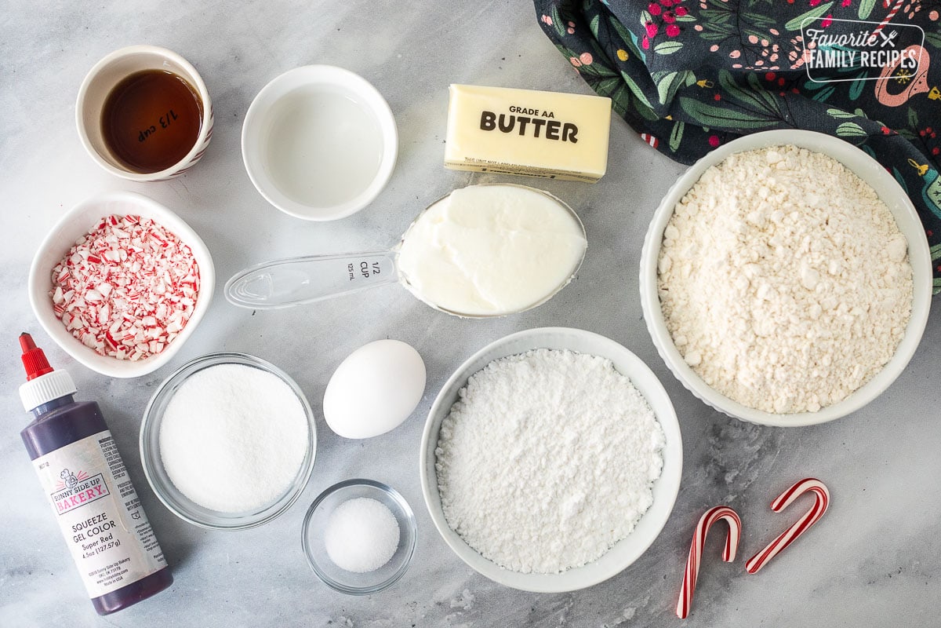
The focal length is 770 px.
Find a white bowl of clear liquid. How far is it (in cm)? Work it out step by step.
Position in the image: (319, 142)
Opposite edges: (249, 108), (390, 176)
Span in the image = sqrt((390 - 249)**2 + (176 - 108)**2) = 157 px
True span ~ 8.3 cm
Distance from the camera = focal length * true span / span in the image = 770 * 8.3 / 157 = 40.7 cm
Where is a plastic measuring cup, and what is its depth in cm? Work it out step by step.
Position in the image: (366, 272)
Opposite edges: (225, 291), (583, 243)
Span in the image = sqrt((583 - 225)**2 + (291 - 243)**2) = 361 px
True span ~ 18.8 cm
Distance from the camera = focal length * true span / span in the image = 770 * 18.8 / 361 = 40.1 cm
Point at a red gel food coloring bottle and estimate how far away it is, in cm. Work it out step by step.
Position in the image: (89, 490)
Opposite edges: (23, 334), (136, 600)
Span in the image = sqrt((136 - 23)**2 + (600 - 334)**2) = 289 px
True span ~ 14.7 cm
Distance from the camera = focal length * true span / span in the image = 770 * 14.7 / 289 = 39.2 cm
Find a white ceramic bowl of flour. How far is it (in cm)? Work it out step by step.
Position in the image: (883, 192)
Opposite edges: (657, 348), (913, 209)
Span in the image = sqrt((913 - 657)**2 + (348 - 209)**2) = 291 px
True span ~ 14.3 cm
Distance from the camera = focal length * true span / span in the image = 770 * 14.3 / 291 = 37.8 cm
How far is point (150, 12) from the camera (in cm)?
42.2
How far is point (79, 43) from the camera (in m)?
0.422
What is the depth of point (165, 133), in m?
0.407
